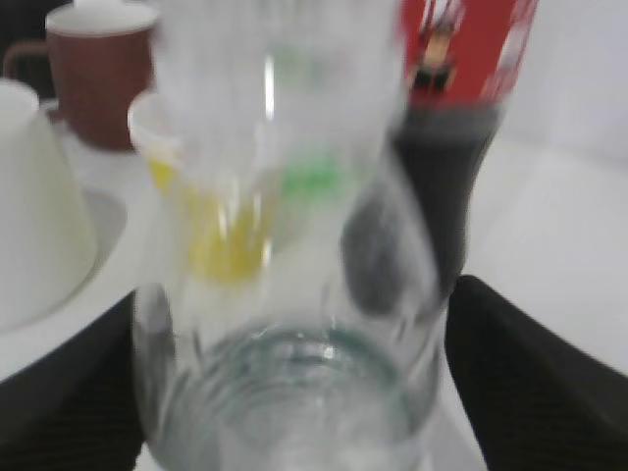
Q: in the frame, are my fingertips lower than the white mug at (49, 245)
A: yes
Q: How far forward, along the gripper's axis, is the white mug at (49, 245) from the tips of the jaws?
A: 14.3 cm
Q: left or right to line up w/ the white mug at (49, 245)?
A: left
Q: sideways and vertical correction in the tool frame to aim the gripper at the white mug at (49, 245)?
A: left 14.3 cm, down 5.2 cm
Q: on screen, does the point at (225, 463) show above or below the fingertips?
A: below
